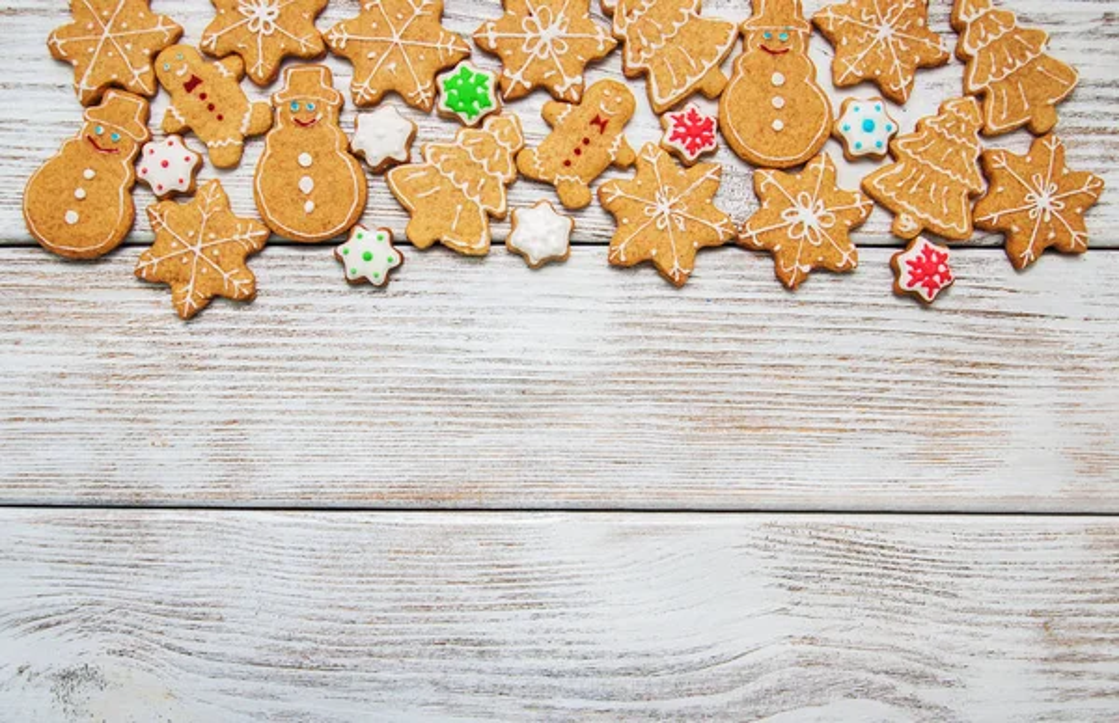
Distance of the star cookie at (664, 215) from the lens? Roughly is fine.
Close to 58 cm.
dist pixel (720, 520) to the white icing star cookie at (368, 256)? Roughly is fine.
Close to 23 cm.
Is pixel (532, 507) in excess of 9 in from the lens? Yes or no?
Yes.
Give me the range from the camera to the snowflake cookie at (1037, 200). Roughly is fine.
About 59 cm.
